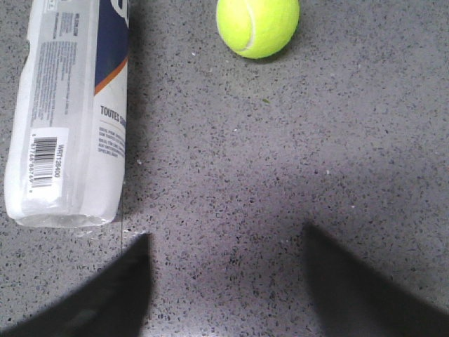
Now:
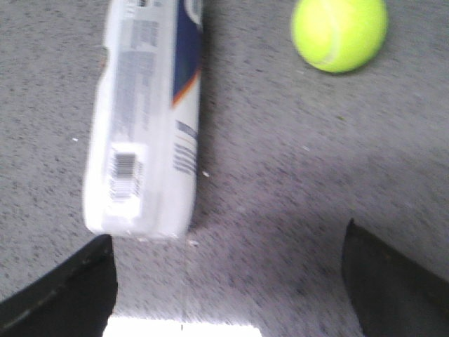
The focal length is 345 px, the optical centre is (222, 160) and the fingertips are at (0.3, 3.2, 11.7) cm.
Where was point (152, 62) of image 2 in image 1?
[73, 51]
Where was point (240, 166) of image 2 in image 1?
[173, 151]
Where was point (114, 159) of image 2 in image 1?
[33, 143]
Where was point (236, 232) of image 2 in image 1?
[171, 213]
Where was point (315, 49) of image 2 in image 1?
[236, 36]
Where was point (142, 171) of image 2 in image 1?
[62, 153]
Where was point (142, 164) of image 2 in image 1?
[62, 147]
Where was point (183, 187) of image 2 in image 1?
[109, 169]
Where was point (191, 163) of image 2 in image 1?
[119, 148]
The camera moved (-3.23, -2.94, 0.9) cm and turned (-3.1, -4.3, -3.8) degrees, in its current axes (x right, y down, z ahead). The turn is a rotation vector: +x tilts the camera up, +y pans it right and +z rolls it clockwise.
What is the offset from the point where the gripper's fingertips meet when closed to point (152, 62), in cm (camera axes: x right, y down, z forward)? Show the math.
In image 1: (73, 51)
Lens distortion: small
With the camera's turn undone = (73, 51) rotated by (3.1, 4.3, 3.8) degrees = (108, 25)
Shift in x = 108 - 152 = -44 px
Pixels from centre = 108 - 222 = -114 px
Depth = (focal length × move right - pixels from centre × move ahead) / shift = (345 × (-3.23) - (-114) × 0.9) / (-44) = (-1114.35 - (-102.6)) / (-44) = -1011.75 / (-44) = 23.0 cm
Right of the camera = (x - centre x) × depth / focal length = (152 - 222) × 23.0 / 345 = -4.7 cm
Down from the camera = (y - centre y) × depth / focal length = (62 - 160) × 23.0 / 345 = -6.5 cm
Offset = (right, down, depth) - fingertips = (-4.7, -6.5, 23.0) - (0.3, 3.2, 11.7) = (-5.0, -9.7, 11.3) cm
Between the fingers? no
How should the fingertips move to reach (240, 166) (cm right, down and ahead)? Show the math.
In image 1: (173, 151)
Lens distortion: small
With the camera's turn undone = (173, 151) rotated by (3.1, 4.3, 3.8) degrees = (200, 130)
Shift in x = 200 - 240 = -40 px
Pixels from centre = 200 - 222 = -22 px
Depth = (focal length × move right - pixels from centre × move ahead) / shift = (345 × (-3.23) - (-22) × 0.9) / (-40) = (-1114.35 - (-19.8)) / (-40) = -1094.55 / (-40) = 27.4 cm
Right of the camera = (x - centre x) × depth / focal length = (240 - 222) × 27.4 / 345 = 1.4 cm
Down from the camera = (y - centre y) × depth / focal length = (166 - 160) × 27.4 / 345 = 0.5 cm
Offset = (right, down, depth) - fingertips = (1.4, 0.5, 27.4) - (0.3, 3.2, 11.7) = (1.1, -2.7, 15.7) cm
Between the fingers? no
